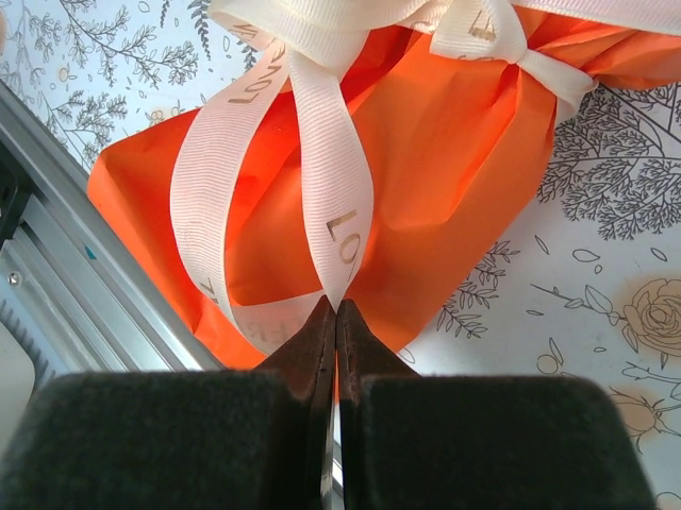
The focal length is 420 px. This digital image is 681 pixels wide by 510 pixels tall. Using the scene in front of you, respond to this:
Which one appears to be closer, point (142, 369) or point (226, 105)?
point (226, 105)

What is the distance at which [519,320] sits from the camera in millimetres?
164

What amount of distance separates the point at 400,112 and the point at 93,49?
252 mm

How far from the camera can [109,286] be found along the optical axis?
27.2 cm

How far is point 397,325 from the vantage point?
0.520 feet

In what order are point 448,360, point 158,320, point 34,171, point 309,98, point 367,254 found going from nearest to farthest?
point 309,98, point 367,254, point 448,360, point 158,320, point 34,171

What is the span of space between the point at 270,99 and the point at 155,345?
195 mm

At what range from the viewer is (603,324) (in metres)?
0.152

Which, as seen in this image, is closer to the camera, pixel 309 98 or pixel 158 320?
pixel 309 98

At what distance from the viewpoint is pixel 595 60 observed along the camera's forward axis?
0.375ft

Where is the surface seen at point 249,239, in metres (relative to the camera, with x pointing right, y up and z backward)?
(-0.030, 0.004, -0.136)

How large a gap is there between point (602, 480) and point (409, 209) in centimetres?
10.0

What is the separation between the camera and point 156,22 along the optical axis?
241mm

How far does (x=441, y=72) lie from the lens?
0.110 meters

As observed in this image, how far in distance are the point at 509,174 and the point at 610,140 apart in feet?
0.183

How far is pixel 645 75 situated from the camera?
0.118 meters

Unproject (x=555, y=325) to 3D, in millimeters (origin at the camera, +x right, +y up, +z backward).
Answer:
(82, -28, -159)
